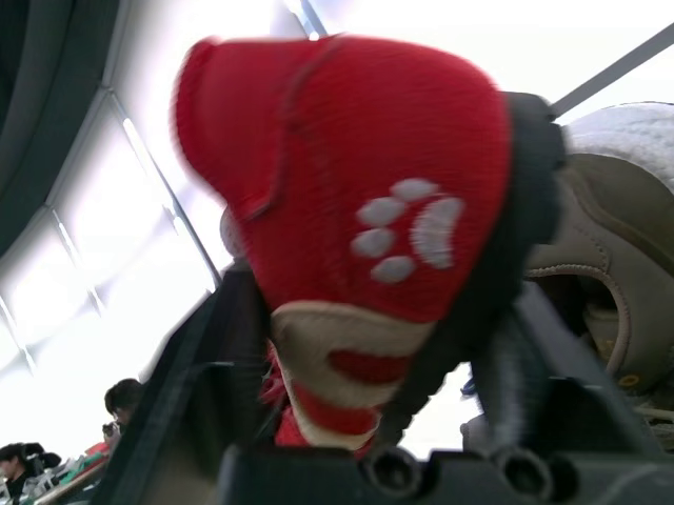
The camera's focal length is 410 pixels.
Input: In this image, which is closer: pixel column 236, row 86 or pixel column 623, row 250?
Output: pixel column 236, row 86
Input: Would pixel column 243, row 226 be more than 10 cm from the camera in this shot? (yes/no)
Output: No
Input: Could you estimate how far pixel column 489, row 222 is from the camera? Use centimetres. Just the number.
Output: 6.6
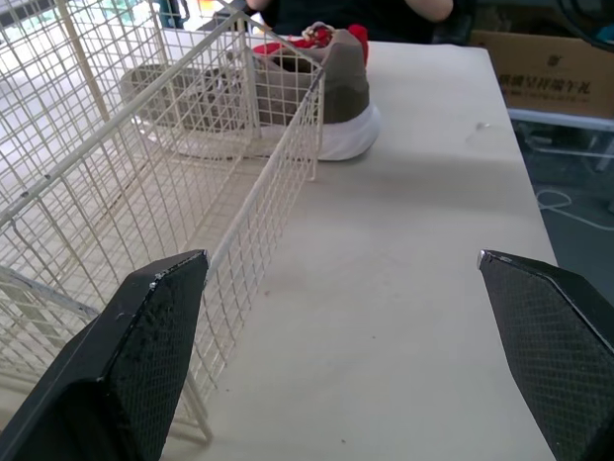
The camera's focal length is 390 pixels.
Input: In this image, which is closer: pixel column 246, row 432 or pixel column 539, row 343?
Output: pixel column 539, row 343
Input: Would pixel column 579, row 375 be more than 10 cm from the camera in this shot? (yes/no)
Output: No
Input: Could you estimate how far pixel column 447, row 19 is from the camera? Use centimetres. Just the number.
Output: 103.4
